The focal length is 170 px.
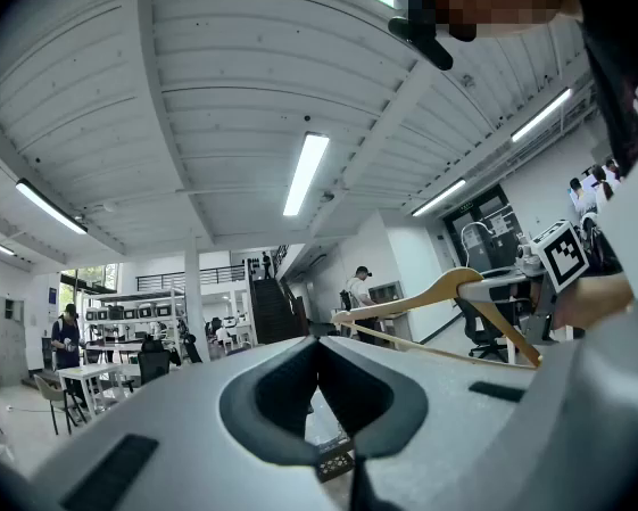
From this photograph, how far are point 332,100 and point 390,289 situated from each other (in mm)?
3095

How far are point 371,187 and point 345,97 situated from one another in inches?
64.58

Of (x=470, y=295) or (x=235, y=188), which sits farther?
(x=235, y=188)

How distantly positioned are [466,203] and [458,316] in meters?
2.757

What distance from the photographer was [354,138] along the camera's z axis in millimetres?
1638

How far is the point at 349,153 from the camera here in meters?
1.839

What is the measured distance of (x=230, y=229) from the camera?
289.5 centimetres

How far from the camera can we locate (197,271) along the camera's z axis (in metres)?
2.707

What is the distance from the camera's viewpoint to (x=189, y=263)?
2.637 meters

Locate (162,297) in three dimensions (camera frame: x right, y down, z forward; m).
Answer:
(-2.688, 0.732, 2.261)

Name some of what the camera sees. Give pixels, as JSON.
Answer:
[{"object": "hanger", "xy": [446, 295]}]

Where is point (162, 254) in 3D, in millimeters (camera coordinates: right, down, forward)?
(-2944, -20, 2524)

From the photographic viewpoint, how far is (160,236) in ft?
7.774

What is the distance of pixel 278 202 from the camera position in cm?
249.4

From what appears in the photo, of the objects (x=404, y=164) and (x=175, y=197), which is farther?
(x=404, y=164)

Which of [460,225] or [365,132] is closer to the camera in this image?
[365,132]

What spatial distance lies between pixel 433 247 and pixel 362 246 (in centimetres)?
174.4

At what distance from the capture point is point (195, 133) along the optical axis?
111.0 centimetres
